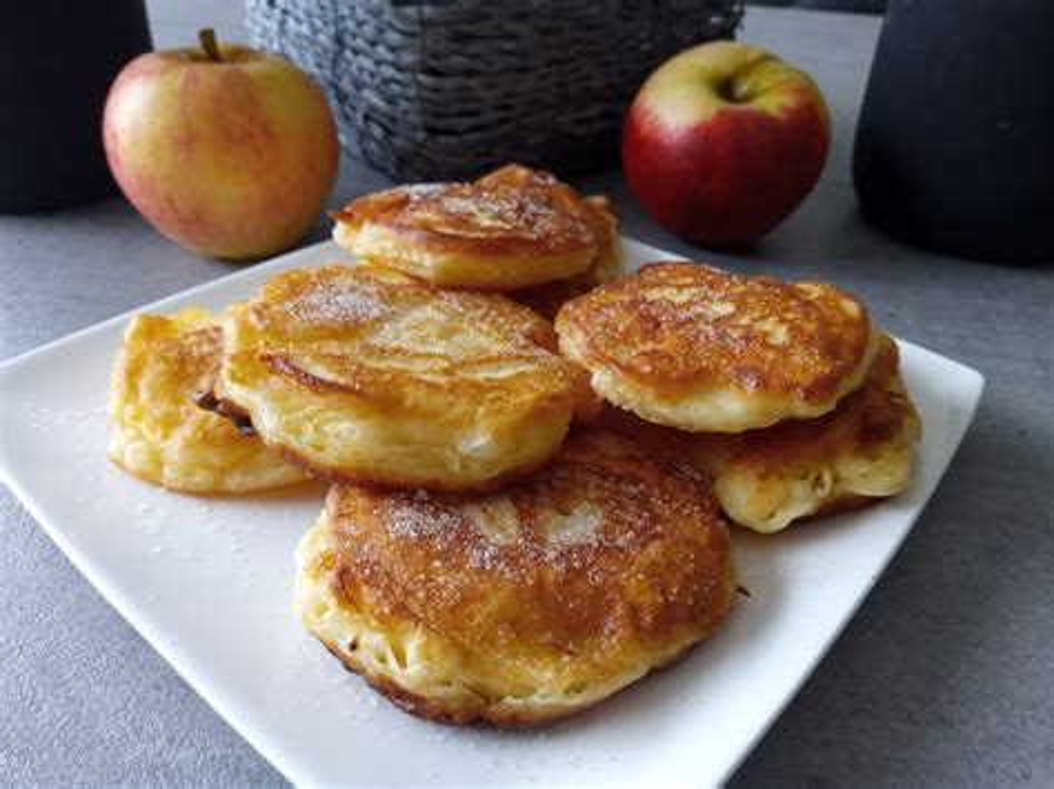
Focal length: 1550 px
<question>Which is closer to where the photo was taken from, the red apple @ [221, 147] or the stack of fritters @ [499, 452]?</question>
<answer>The stack of fritters is in front.</answer>
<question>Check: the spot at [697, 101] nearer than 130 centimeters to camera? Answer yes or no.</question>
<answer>Yes.</answer>
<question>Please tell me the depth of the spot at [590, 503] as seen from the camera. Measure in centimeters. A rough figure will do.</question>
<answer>It's 35 centimeters away.</answer>
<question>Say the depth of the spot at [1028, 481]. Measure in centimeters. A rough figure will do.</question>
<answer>I'd estimate 41 centimeters.</answer>
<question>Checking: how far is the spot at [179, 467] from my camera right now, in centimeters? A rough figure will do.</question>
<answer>Depth: 37 centimeters.</answer>
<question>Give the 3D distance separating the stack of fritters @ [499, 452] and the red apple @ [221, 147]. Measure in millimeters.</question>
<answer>Just about 201 millimeters.</answer>
